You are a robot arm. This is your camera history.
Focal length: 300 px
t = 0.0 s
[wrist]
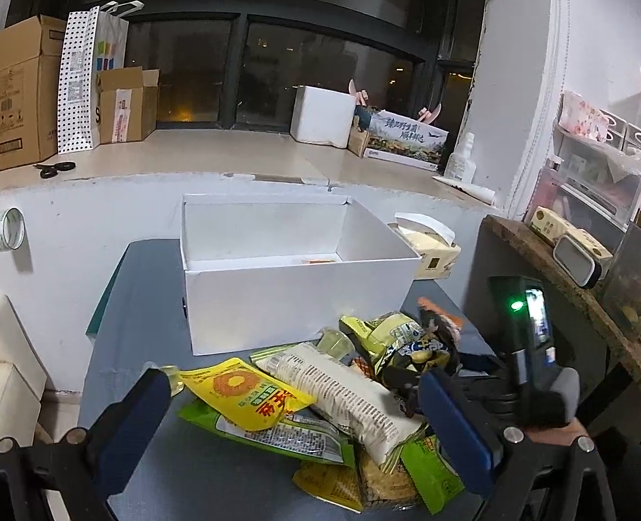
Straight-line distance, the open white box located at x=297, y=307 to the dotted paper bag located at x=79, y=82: 74.1 centimeters.
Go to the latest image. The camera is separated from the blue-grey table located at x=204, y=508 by 17.0 centimeters.
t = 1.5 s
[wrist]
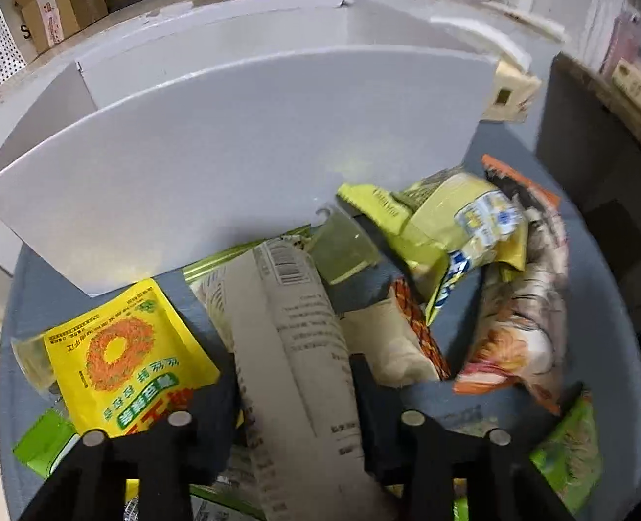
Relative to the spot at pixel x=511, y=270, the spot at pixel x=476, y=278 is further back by 3.7 centimeters.
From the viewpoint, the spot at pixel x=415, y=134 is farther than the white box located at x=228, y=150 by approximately 2.9 centimeters.
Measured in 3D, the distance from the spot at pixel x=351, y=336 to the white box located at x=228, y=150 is 10.5 centimeters.
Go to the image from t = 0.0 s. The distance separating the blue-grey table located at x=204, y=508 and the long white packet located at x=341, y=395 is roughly 15.7 centimeters.
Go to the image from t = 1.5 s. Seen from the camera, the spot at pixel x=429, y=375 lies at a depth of 13.8 centimeters.
